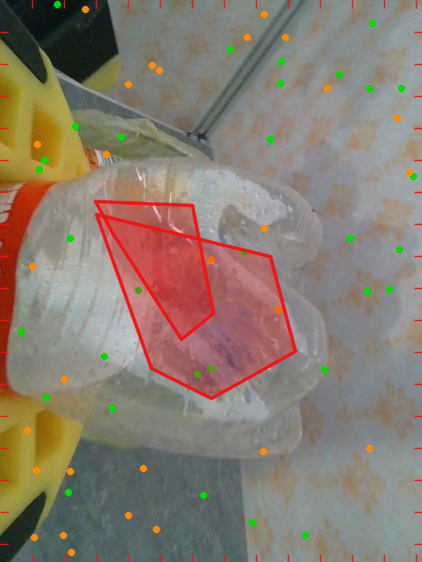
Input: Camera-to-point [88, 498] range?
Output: About 42.4 centimeters from the camera.
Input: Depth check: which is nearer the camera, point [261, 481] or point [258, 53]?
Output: The nearer one is point [261, 481].
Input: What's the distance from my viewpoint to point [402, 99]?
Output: Approximately 43.7 centimeters.
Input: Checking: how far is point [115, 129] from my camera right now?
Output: I'd say 31.2 centimeters.
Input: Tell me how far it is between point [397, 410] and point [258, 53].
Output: It comes to 71.3 centimeters.
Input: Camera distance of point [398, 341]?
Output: Somewhere near 38.3 centimeters.
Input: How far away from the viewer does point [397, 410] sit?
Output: Estimated at 37.0 centimeters.
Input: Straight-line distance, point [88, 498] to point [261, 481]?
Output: It comes to 24.7 centimeters.
